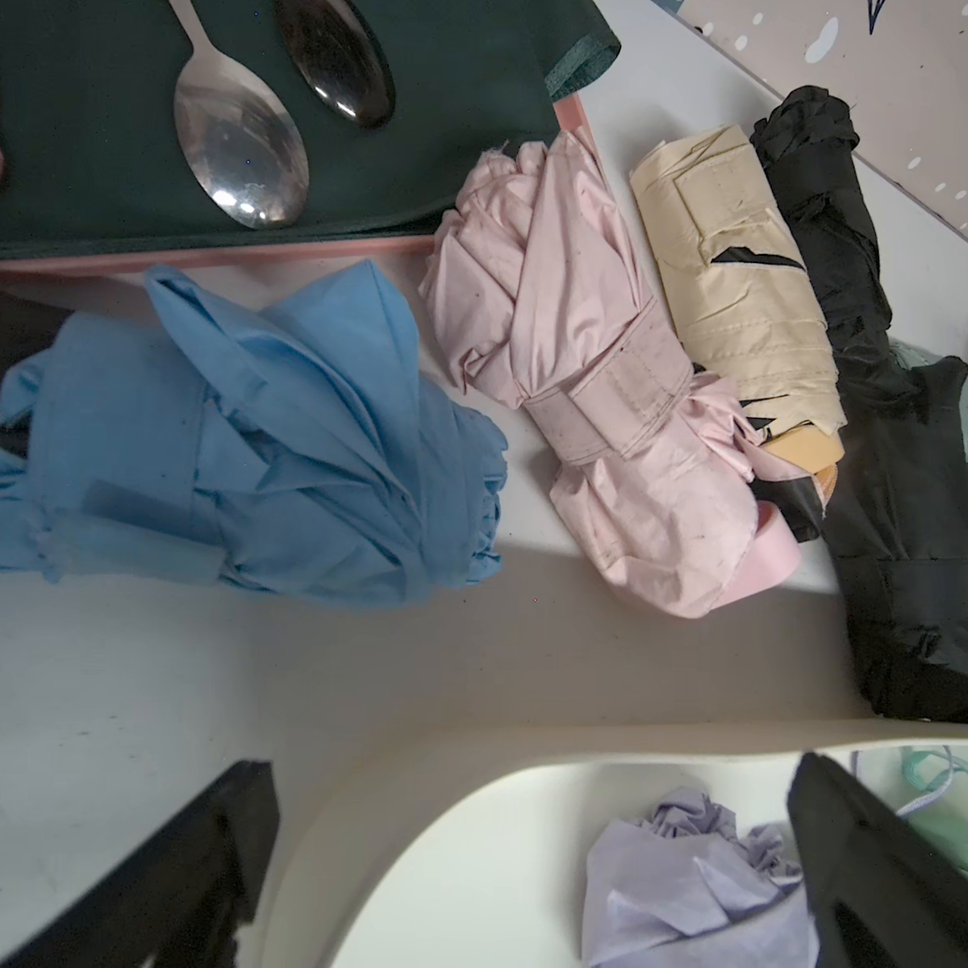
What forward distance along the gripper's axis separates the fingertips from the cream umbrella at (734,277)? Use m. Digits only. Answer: 0.205
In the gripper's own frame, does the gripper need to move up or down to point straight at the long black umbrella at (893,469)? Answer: down
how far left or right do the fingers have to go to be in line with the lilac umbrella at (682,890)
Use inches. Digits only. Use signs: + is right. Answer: +1.8
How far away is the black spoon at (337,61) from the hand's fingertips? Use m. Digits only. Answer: 0.236
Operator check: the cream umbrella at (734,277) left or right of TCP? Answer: right
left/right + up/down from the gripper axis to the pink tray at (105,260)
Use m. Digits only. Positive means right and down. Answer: [-0.122, -0.069]
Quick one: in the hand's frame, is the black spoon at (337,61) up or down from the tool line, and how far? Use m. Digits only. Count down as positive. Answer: -0.125
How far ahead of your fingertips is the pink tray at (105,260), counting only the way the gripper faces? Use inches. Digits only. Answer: 4.0
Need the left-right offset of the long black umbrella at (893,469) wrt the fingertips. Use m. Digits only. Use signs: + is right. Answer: +0.186
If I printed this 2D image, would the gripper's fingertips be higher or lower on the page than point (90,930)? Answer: higher
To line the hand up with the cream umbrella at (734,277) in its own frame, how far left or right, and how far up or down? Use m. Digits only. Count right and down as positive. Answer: [+0.094, -0.049]
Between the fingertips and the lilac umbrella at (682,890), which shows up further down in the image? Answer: the lilac umbrella at (682,890)
